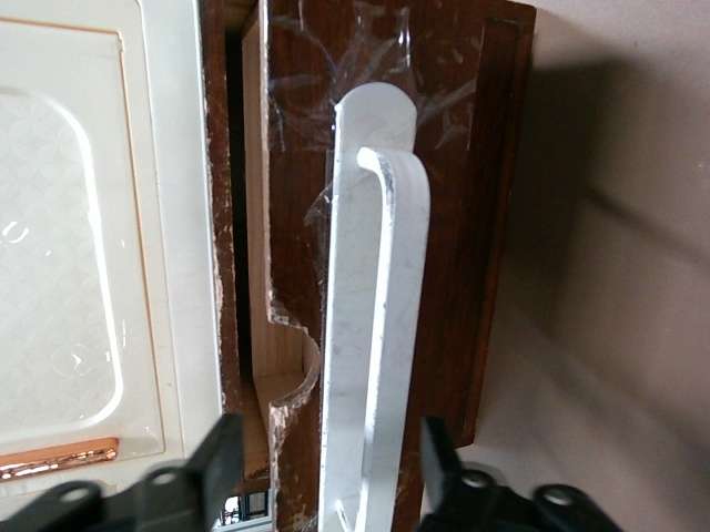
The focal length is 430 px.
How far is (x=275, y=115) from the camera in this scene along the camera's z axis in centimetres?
14.4

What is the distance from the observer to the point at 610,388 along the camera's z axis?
25.0cm

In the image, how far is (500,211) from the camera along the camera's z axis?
330 millimetres

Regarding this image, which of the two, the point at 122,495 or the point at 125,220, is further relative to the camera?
the point at 125,220

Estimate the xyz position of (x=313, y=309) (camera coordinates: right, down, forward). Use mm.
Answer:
(-18, 15, 174)

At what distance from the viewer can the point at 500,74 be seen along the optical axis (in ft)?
0.984

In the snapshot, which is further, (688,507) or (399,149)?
(688,507)

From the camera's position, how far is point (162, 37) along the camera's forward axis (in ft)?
0.799

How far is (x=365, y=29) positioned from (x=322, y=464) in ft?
0.597

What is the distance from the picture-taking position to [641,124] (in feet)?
0.714

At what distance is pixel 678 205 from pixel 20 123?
0.344 metres

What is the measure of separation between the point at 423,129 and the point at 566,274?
16.7cm

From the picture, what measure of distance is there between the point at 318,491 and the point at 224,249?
0.504ft

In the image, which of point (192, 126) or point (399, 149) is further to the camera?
point (192, 126)

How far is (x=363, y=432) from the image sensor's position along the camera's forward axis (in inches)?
7.75

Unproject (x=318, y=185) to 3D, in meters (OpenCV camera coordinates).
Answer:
(-0.014, -0.032, 0.157)

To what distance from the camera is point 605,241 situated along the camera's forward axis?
0.244 metres
